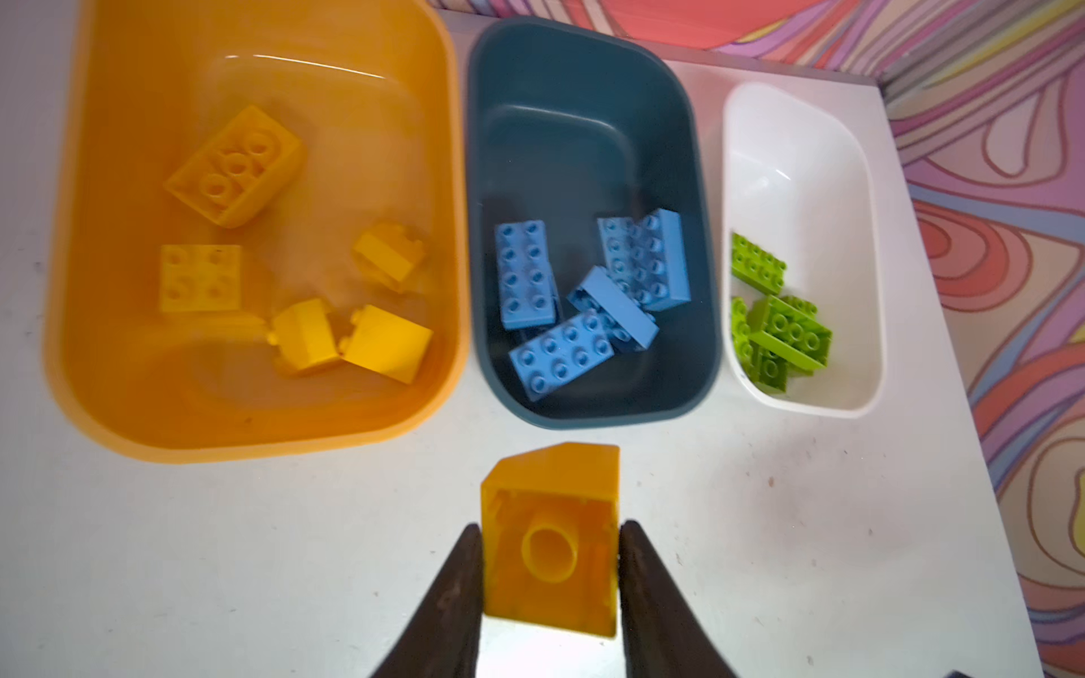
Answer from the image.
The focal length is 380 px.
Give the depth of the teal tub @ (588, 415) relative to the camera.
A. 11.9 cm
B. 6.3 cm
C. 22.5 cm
C

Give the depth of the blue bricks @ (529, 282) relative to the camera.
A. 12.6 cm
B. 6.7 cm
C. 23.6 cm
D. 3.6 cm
C

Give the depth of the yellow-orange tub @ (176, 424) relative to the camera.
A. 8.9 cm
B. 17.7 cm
B

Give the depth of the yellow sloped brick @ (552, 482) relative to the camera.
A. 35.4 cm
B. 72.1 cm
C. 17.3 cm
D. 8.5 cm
D

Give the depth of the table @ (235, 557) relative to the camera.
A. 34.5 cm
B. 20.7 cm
B

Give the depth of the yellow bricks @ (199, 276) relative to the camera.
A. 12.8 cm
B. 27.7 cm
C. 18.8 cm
C

